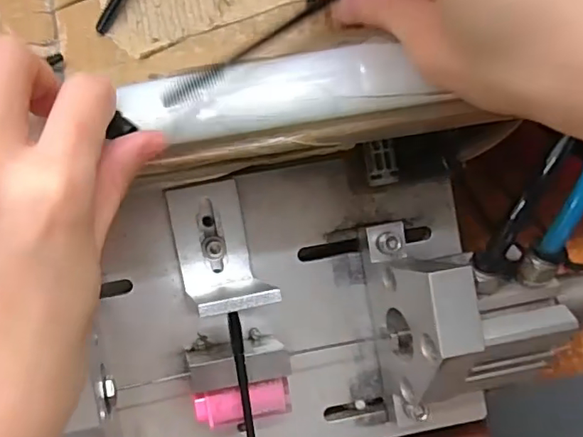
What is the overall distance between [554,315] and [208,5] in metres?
0.204

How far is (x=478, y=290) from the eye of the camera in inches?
10.08

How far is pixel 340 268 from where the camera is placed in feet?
0.989

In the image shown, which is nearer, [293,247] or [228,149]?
[228,149]

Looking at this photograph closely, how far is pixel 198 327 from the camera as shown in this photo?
281 mm

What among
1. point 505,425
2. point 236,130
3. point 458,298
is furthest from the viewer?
point 505,425

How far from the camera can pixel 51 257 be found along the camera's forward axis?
0.122 metres

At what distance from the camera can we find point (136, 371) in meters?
0.266

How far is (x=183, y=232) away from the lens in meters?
0.273

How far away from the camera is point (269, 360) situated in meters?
0.258

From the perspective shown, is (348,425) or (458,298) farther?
(348,425)

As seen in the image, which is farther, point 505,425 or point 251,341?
point 505,425

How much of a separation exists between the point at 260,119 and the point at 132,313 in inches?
5.22

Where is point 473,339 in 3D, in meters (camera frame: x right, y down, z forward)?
(0.074, 0.052, 0.246)

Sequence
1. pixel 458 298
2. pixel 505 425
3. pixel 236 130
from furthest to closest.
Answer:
pixel 505 425, pixel 458 298, pixel 236 130

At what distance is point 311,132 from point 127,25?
89mm

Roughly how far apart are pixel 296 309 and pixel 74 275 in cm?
17.9

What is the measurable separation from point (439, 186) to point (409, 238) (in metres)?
0.032

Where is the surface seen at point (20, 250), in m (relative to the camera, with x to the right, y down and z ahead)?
(-0.065, 0.008, 0.117)

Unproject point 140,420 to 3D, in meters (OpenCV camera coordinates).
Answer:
(-0.082, 0.109, 0.271)

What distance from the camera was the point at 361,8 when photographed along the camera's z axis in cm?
21.2

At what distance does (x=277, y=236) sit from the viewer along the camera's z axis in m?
0.294

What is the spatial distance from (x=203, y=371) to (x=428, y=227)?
0.150 metres
